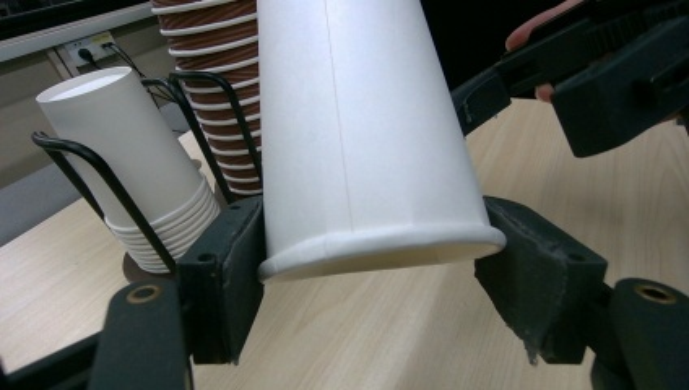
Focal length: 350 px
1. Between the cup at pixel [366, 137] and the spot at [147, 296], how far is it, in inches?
2.0 inches
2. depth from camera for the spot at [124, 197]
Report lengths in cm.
20.7 centimetres
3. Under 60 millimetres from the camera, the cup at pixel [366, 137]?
no
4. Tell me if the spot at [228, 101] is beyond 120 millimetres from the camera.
yes
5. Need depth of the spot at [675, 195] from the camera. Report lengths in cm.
25.8 centimetres
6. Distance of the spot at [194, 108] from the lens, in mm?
285 millimetres
